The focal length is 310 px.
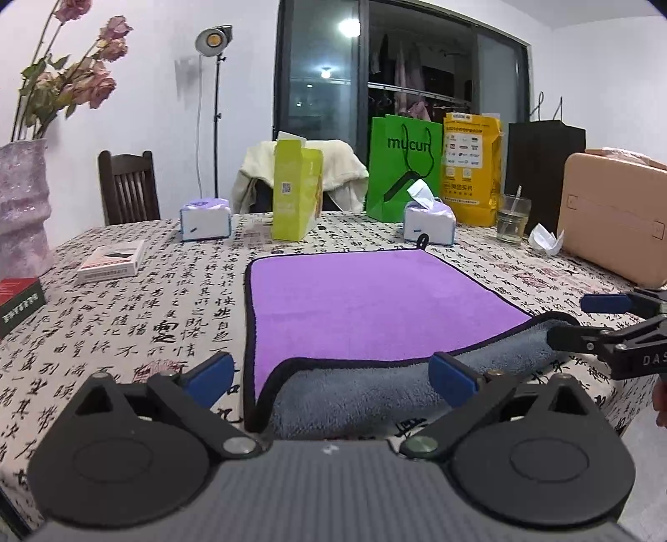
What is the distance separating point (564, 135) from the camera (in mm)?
552

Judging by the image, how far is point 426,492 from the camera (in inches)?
1.74

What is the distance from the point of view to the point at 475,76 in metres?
2.09

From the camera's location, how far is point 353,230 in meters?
0.66

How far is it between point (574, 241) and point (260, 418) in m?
0.71

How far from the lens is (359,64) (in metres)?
1.90

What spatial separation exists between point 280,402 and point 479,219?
0.79 m

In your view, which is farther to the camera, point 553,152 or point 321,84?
point 321,84

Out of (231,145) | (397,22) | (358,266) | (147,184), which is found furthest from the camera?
(397,22)

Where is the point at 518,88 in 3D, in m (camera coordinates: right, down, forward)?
(1.784, -1.821, 2.177)

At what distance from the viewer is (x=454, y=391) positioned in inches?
4.43

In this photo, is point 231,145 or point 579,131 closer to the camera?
point 579,131

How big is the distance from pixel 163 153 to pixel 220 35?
0.78 m

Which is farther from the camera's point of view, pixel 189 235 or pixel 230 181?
pixel 230 181

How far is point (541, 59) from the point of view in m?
1.97

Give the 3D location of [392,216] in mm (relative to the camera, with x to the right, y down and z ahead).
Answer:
(151, -155, 759)

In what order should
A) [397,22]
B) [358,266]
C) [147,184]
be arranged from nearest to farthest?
[358,266]
[147,184]
[397,22]

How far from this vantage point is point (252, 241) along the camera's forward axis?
0.56m

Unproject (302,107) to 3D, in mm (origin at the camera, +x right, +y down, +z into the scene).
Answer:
(-213, -1235, 2010)

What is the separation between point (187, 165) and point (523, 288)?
1.85 metres

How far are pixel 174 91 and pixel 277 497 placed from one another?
1.96 metres

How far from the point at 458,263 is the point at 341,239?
223 mm

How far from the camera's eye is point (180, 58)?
4.463ft
